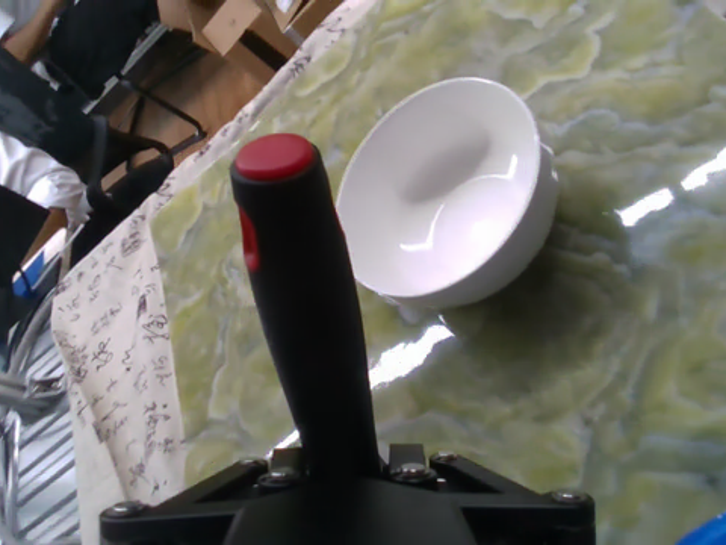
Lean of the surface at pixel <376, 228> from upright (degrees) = 26
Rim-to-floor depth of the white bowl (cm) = 7
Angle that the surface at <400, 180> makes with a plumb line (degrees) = 27
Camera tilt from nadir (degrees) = 46
